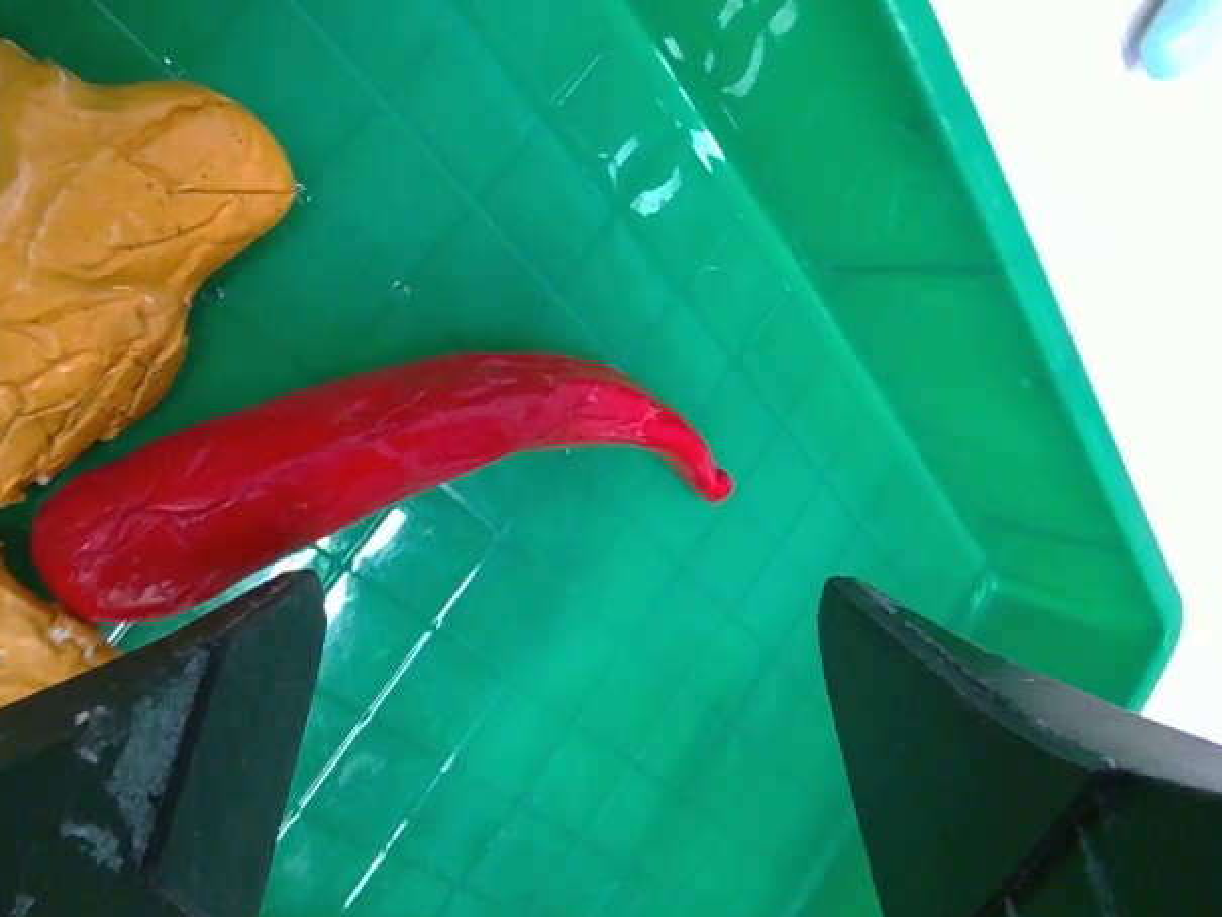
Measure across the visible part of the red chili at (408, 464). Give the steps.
Physical span ~ 13.4 cm
Opposite edges: (31, 543), (672, 410)
Span in the image = sqrt((672 - 31)**2 + (543 - 410)**2) = 655 px
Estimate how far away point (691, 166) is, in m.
0.212
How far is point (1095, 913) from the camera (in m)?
0.071
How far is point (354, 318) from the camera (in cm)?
17.6
